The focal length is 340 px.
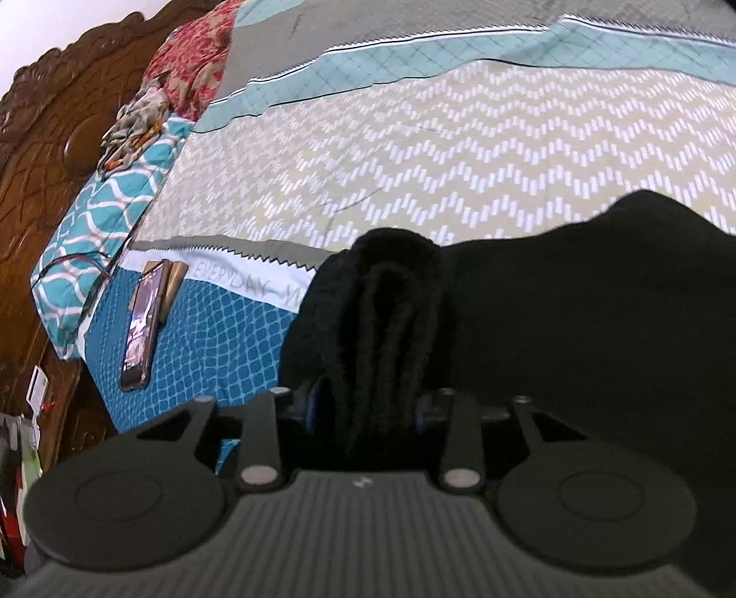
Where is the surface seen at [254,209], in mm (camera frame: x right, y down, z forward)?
(-131, -109, 385)

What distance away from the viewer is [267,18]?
1.958 ft

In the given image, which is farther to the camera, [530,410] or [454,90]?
[454,90]

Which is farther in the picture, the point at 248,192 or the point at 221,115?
the point at 221,115

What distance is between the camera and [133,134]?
0.610 metres

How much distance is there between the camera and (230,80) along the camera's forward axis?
25.32 inches

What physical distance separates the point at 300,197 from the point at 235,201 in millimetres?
121

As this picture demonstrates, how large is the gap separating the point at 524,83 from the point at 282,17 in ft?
2.084

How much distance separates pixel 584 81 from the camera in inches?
9.77

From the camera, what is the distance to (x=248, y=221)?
0.377 meters

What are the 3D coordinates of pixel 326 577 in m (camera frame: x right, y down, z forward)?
(-0.005, 0.038, 0.035)

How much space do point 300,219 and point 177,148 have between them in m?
0.572

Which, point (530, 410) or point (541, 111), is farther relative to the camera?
point (541, 111)

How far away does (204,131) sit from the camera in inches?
26.16

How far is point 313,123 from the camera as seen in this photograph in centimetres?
42.8

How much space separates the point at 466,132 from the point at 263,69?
527mm

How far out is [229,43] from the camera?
0.675m
